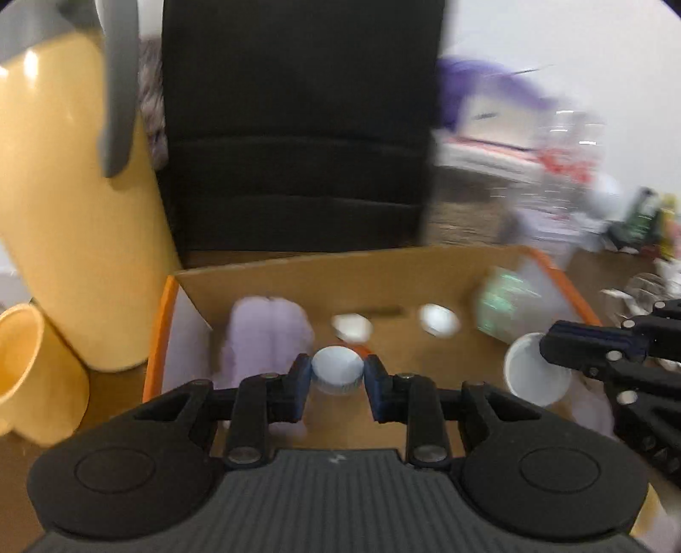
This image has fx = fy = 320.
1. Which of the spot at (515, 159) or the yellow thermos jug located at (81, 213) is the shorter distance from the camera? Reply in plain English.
Between the spot at (515, 159) and the yellow thermos jug located at (81, 213), the one more in the foreground is the yellow thermos jug located at (81, 213).
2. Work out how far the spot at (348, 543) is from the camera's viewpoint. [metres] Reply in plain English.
From where the picture was taken, the spot at (348, 543) is about 0.037 m away.
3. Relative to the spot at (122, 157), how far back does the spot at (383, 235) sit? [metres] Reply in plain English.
The difference in camera distance, the spot at (383, 235) minus the spot at (122, 157), is 0.200 m.
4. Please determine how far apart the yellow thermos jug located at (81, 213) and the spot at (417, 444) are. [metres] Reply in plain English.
Measured point to point, the yellow thermos jug located at (81, 213) and the spot at (417, 444) are 0.193 m apart.
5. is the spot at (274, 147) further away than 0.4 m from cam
no
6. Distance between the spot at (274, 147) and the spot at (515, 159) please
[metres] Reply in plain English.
Straight-line distance, the spot at (274, 147) to the spot at (515, 159): 0.214 m.
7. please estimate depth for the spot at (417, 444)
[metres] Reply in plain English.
The spot at (417, 444) appears at a camera distance of 0.063 m.
